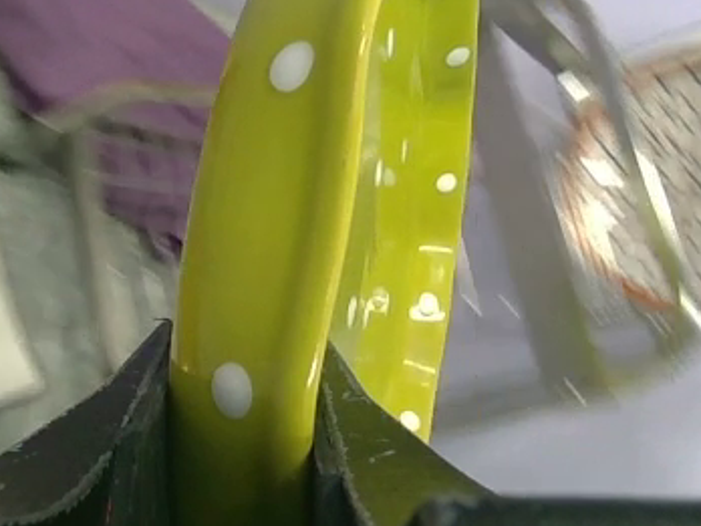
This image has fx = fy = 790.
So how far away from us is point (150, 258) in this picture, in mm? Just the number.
683
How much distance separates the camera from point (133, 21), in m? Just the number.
0.704
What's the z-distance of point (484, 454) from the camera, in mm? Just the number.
862
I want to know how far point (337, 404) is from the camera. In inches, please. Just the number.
4.1
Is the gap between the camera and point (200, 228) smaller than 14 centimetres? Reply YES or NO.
YES
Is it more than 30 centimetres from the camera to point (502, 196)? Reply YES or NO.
YES
